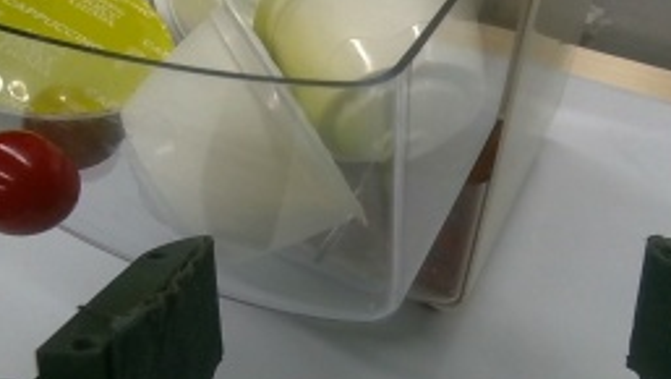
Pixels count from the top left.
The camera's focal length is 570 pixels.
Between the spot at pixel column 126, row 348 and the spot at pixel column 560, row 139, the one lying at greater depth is the spot at pixel column 560, row 139.
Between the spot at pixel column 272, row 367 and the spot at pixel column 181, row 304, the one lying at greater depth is the spot at pixel column 272, row 367.
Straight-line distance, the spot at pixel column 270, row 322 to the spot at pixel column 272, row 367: 0.020 m.
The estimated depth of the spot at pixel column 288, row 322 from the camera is 0.225 m.
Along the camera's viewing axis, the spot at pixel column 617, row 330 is 0.220 m out.
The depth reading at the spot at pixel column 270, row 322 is 0.226 m.
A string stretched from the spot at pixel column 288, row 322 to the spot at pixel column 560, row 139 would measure 0.189 m.
